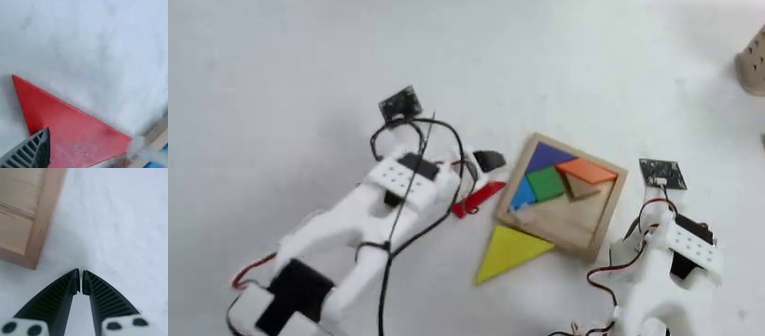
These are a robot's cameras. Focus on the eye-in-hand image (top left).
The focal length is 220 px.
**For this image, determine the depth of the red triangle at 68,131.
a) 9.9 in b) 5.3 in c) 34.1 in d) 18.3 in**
b) 5.3 in

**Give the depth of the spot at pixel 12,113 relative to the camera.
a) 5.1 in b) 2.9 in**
a) 5.1 in

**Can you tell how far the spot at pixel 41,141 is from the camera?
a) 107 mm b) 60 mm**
a) 107 mm

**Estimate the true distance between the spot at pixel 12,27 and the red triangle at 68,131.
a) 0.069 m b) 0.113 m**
a) 0.069 m

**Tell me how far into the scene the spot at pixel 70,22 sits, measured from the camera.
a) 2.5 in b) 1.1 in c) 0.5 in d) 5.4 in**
d) 5.4 in

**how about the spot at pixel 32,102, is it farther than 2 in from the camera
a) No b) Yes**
b) Yes

